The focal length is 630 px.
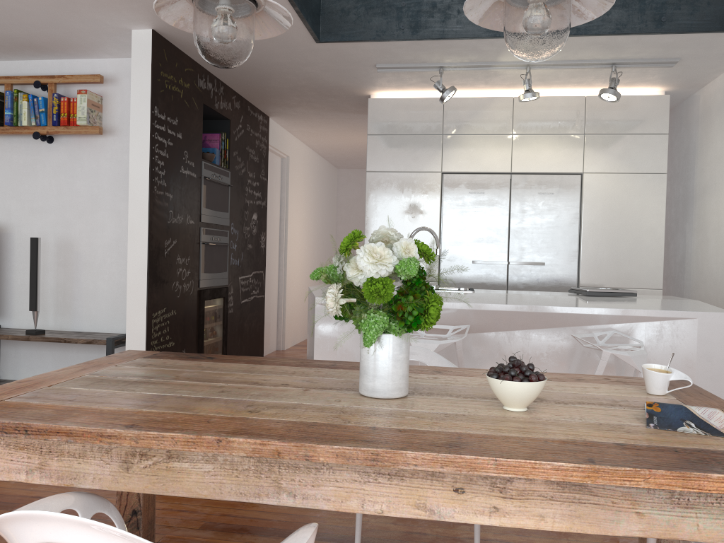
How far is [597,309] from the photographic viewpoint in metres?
3.20

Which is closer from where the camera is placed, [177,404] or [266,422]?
[266,422]

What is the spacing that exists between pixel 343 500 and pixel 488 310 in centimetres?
217

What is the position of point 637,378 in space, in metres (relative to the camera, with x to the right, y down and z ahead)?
(0.88, 0.34, 1.99)

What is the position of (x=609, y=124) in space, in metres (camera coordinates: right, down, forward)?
(1.97, -1.17, 5.00)

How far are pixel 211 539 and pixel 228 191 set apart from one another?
3.44 meters

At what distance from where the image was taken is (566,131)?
199 inches

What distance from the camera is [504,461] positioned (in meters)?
1.14

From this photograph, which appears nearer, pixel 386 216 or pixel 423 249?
pixel 423 249

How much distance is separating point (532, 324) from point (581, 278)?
77.5 inches

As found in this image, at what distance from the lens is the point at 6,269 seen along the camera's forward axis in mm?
4762

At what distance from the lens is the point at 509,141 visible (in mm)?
5118

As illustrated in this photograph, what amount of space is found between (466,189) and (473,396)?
12.2 feet

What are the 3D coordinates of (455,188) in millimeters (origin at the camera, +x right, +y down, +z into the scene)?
(778, -690, 5206)

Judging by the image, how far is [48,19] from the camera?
3.86 m

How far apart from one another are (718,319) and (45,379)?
2.98m

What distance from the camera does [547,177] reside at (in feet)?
16.7

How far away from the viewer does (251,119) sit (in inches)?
231

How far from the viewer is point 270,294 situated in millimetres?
6953

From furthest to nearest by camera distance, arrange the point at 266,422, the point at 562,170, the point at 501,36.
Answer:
the point at 562,170, the point at 501,36, the point at 266,422

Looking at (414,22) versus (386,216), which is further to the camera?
(386,216)

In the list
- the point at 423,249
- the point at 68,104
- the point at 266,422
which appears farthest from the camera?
the point at 68,104

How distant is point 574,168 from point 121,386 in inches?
168
